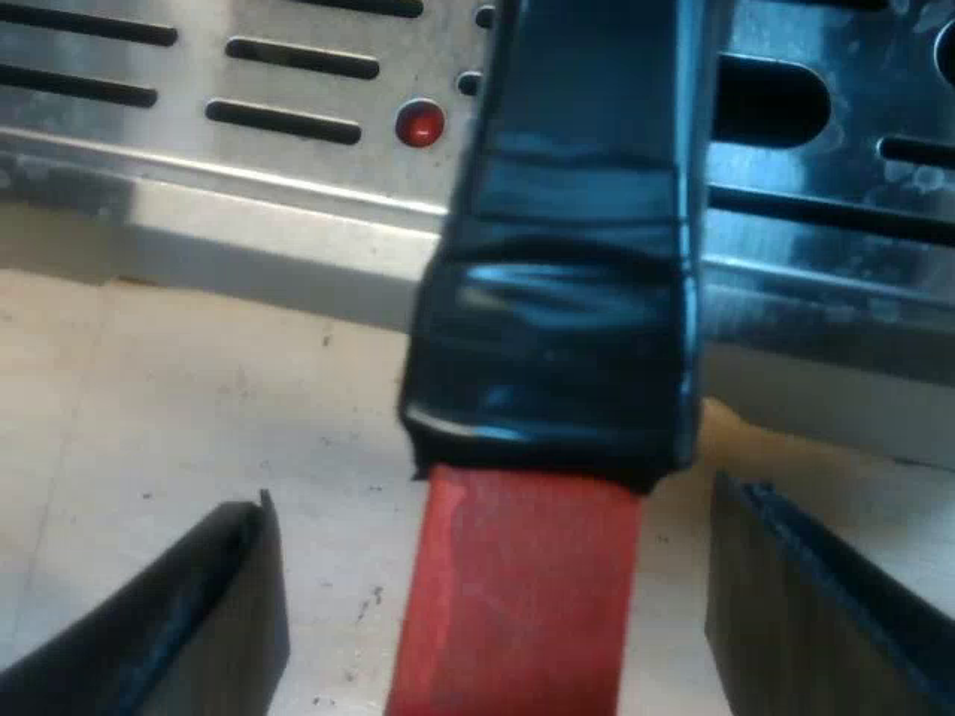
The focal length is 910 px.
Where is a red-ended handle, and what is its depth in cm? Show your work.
Location: (523, 597)
Edges: (411, 587), (627, 613)
Apparent size = sqrt((627 - 411)^2 + (613 - 587)^2) = 218 px
Real size: about 2.0 cm
Depth = focal length * real size / apparent size = 910 * 2.0 / 218 = 8.3 cm
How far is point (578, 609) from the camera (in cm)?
8.2
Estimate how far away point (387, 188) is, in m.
0.198
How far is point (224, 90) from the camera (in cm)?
20.7
